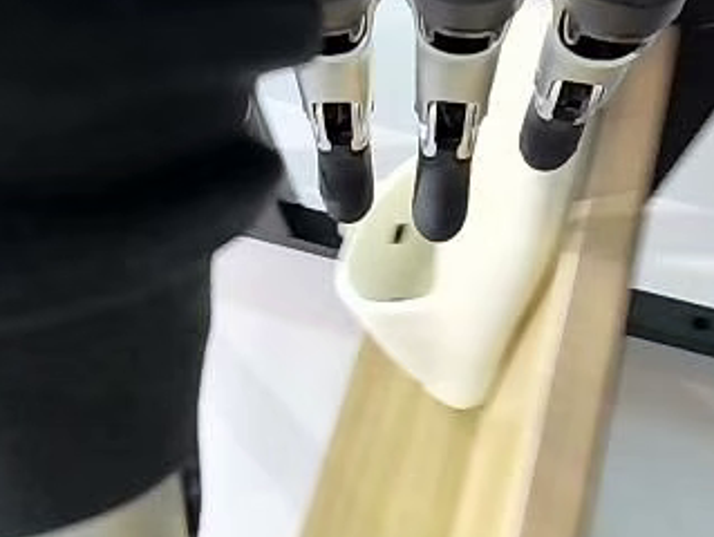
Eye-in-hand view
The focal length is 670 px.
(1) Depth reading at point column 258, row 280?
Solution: 485mm
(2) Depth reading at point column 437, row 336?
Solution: 296mm
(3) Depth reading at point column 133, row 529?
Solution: 67mm
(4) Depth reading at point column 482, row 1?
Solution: 83mm
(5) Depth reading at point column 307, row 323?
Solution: 472mm
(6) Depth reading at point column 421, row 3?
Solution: 116mm
